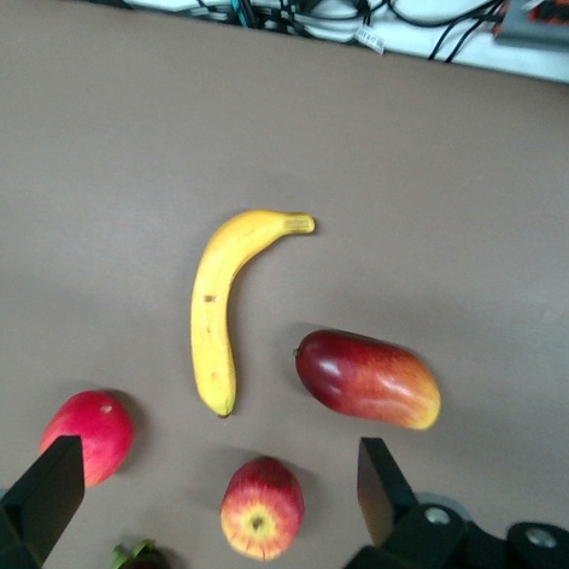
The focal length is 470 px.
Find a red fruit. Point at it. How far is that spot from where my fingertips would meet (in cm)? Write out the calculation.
Where the fingertips would meet: at (220, 461), depth ≈ 16.4 cm
Red fruit: at (364, 376), depth ≈ 35.9 cm
Ahead = object depth - fingertip depth = 35.9 - 16.4 = 19.5 cm
Right of the fingertips ≈ 9.9 cm
Down from the fingertips ≈ 0.8 cm
Distance = sqrt(ahead^2 + right^2 + down^2) = sqrt(19.5^2 + 9.9^2 + 0.8^2) = 21.9 cm
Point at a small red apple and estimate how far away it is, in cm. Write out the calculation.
Location: (263, 505)
Edges: (224, 495), (302, 521)
Apparent size = sqrt((302 - 224)^2 + (521 - 495)^2) = 82 px
Real size ≈ 6.5 cm
Distance = focal length * real size / apparent size = 470 * 6.5 / 82 = 37.3 cm
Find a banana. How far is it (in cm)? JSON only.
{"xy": [252, 230], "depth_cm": 39.5}
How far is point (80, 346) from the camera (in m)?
0.45
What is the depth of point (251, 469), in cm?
39.0
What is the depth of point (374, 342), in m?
0.38
